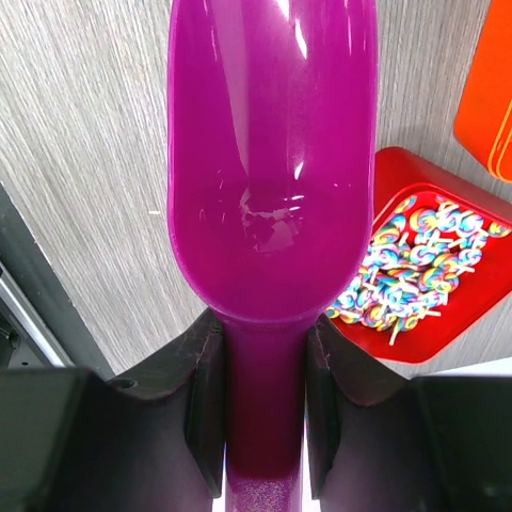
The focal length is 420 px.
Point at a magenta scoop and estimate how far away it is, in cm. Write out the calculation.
Pixel: (272, 80)
Edges: (176, 256), (362, 256)
Span in pixels = 362 - 176 = 186 px
Actual span ≈ 5.2 cm
Depth = focal length × actual span / span in pixels = 420 × 5.2 / 186 = 11.7 cm
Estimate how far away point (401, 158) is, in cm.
31.5
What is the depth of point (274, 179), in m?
0.137
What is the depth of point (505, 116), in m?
0.266
